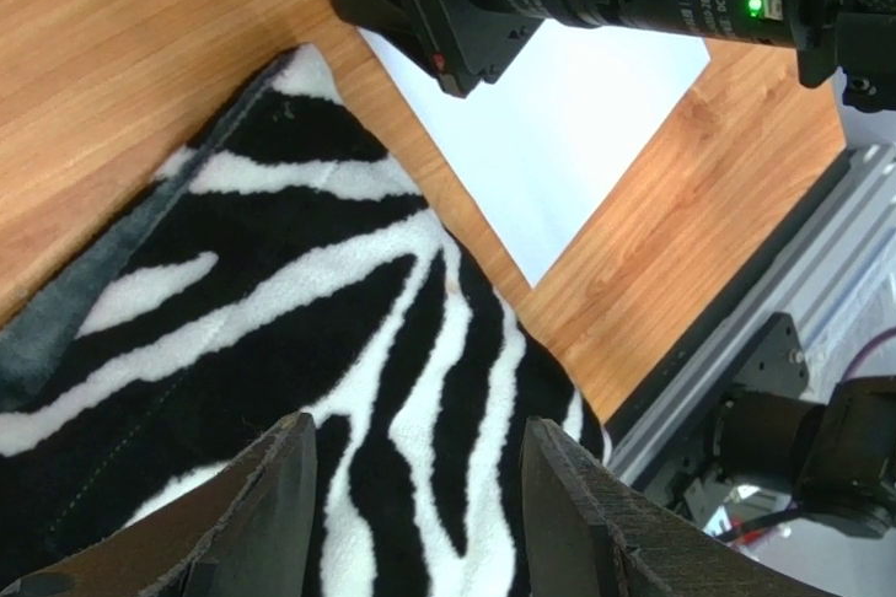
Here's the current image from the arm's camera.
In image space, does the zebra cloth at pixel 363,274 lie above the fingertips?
Yes.
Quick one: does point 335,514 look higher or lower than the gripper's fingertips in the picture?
Lower.
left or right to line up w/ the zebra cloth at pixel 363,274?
Left.
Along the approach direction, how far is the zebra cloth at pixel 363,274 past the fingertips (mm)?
Approximately 137 mm.
